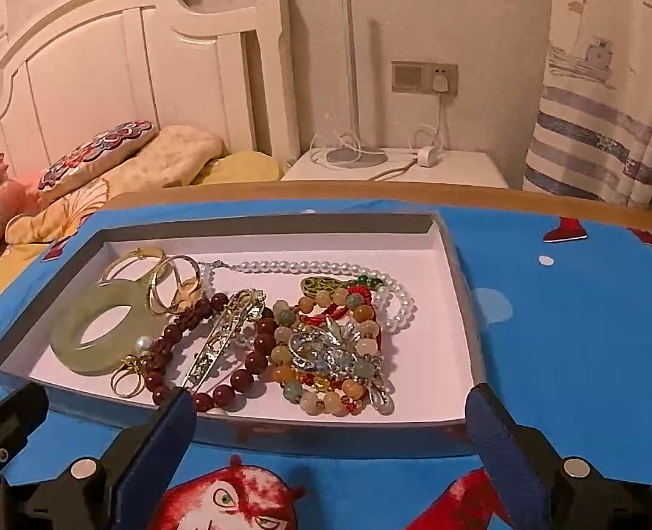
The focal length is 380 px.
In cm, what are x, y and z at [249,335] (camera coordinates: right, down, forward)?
(-4.3, 4.0, 20.8)

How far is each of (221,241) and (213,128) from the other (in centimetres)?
88.4

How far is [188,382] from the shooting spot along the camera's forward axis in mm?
186

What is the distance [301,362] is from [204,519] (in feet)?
0.296

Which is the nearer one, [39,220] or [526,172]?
[526,172]

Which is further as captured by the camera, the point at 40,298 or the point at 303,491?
the point at 40,298

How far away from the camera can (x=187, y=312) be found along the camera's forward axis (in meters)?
0.213

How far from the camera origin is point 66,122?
1099 mm

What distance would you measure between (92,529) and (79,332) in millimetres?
222

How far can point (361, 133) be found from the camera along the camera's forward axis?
39.92 inches

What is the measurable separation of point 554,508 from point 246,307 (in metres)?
0.177

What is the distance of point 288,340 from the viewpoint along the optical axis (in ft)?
0.628

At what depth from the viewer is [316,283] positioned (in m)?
0.240

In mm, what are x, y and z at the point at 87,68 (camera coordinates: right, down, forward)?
(-817, -692, 970)

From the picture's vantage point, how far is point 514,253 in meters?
0.268

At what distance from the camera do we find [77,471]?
60mm

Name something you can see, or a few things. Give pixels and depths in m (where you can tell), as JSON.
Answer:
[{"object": "shallow grey box", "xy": [269, 222], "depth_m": 0.282}, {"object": "pearl necklace", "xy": [330, 269]}, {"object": "white nightstand", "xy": [396, 158], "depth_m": 0.919}, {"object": "dark red bead bracelet", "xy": [233, 371]}, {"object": "multicoloured bead bracelet", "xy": [330, 359]}, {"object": "green jade bangle", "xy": [103, 330]}]

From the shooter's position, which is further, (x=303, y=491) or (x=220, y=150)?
(x=220, y=150)
